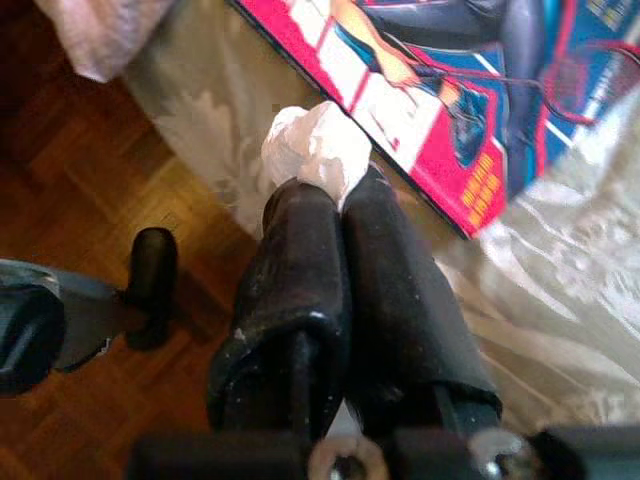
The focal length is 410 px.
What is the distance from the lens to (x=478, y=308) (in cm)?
24.3

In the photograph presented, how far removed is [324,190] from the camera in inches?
3.05

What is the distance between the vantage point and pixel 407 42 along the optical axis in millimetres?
209

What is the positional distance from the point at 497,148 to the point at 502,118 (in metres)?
0.016

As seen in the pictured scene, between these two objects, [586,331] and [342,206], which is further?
[586,331]

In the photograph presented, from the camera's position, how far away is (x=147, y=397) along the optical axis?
696 millimetres

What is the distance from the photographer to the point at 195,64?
0.787 feet

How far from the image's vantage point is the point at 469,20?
20.6 cm

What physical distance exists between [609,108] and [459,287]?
124 millimetres

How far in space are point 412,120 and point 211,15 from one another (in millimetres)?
124

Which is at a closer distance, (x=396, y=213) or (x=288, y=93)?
(x=396, y=213)

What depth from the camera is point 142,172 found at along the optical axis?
0.684 m

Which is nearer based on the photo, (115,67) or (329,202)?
(329,202)

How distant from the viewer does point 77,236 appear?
70.0 centimetres

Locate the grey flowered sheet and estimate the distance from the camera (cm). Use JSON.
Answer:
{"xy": [560, 301], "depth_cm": 23.0}

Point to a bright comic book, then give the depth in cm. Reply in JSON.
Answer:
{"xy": [480, 89], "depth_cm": 20.9}

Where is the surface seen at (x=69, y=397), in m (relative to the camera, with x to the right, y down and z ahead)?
(-0.432, 0.278, 0.704)

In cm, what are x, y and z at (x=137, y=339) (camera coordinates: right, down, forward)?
(-29.8, 16.9, 67.0)
